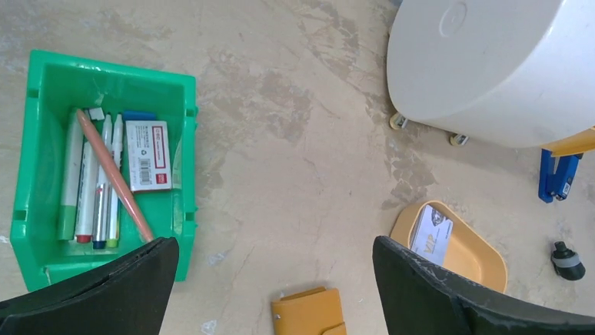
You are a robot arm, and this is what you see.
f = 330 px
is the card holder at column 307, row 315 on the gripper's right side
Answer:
yes
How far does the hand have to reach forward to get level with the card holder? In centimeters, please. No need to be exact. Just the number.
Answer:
6
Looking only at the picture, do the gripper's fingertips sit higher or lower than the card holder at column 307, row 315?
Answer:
higher
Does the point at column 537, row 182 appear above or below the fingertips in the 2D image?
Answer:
above
